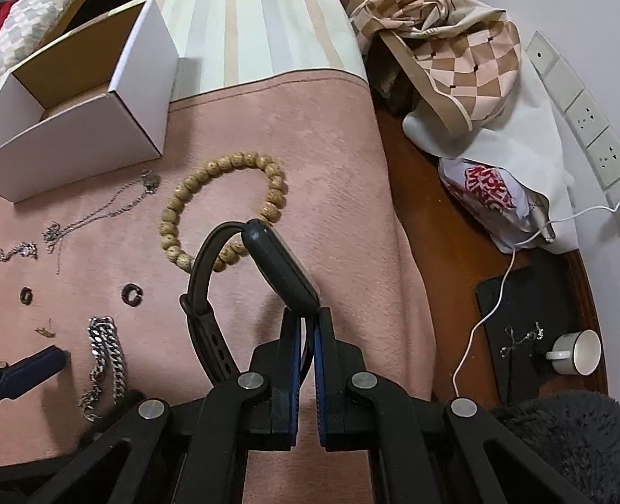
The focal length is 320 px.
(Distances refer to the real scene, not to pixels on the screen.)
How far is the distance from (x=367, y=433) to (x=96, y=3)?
7.299 ft

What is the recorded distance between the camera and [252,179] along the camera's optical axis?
0.628 feet

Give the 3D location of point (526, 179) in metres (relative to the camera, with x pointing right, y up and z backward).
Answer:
(0.360, 0.114, -0.436)

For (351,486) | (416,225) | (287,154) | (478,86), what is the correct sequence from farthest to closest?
(416,225)
(478,86)
(287,154)
(351,486)

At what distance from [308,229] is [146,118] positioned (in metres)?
0.128

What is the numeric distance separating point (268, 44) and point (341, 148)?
0.419 ft

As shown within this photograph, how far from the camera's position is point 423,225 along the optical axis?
635 mm

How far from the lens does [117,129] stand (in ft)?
0.541

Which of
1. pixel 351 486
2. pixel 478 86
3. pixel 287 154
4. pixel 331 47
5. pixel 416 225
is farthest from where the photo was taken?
pixel 416 225

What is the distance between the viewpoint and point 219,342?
0.115 m

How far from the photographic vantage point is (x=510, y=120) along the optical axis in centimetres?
52.1

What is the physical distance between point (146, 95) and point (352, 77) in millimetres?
153

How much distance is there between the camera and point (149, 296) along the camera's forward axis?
0.566ft

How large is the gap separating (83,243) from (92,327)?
0.201 feet

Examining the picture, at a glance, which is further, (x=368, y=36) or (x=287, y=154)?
(x=368, y=36)

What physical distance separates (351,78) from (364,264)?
148mm

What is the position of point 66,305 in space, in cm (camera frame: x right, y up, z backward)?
(-16.7, -4.0, -17.2)

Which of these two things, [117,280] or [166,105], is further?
[166,105]

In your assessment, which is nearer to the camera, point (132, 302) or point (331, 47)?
point (132, 302)

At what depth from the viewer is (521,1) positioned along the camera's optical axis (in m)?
0.424

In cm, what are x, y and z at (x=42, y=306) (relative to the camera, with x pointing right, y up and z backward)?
(-19.6, -4.3, -17.3)

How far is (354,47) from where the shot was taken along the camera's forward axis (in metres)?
0.245

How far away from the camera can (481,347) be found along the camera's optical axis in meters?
0.549
